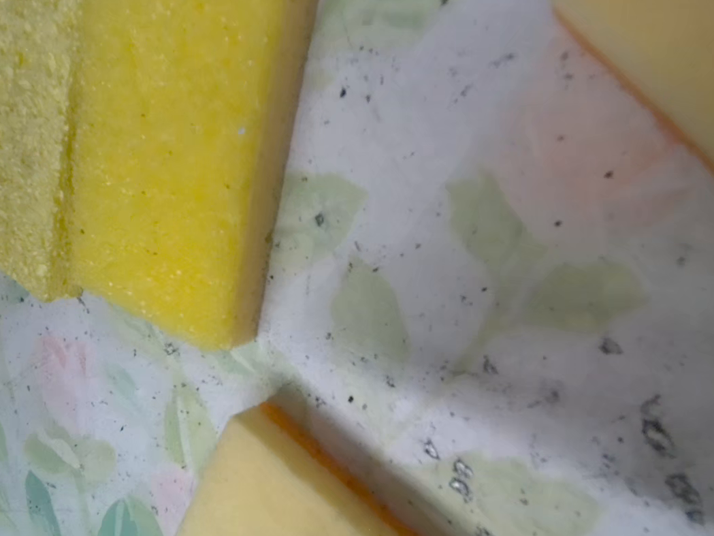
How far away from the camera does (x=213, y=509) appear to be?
143 mm

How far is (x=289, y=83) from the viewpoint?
0.135m

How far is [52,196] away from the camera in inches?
6.62

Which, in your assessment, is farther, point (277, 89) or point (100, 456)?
point (100, 456)

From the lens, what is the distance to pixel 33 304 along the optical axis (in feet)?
0.669

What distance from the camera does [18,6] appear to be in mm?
165

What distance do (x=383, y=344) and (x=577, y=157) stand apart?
6.8cm

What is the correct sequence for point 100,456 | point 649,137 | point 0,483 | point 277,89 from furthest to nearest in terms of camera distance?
point 0,483 > point 100,456 > point 277,89 > point 649,137

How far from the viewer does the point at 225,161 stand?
131 millimetres

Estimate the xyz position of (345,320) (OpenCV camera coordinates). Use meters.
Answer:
(-0.004, 0.016, 0.141)

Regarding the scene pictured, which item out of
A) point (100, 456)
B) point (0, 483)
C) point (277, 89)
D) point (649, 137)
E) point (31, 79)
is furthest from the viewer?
point (0, 483)

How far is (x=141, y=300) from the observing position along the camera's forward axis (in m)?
0.149

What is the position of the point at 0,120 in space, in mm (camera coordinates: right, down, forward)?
(-130, -49, 175)

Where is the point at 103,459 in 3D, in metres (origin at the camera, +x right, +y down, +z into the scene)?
(-0.113, 0.080, 0.195)

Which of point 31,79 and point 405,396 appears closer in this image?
point 405,396

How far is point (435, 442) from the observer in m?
0.132

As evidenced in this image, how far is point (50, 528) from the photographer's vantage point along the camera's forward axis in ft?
0.716

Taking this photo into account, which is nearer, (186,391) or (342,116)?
(342,116)

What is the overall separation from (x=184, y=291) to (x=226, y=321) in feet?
0.054

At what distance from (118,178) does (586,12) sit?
13.2 centimetres

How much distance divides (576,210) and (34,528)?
0.284 metres

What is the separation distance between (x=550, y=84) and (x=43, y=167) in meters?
0.167
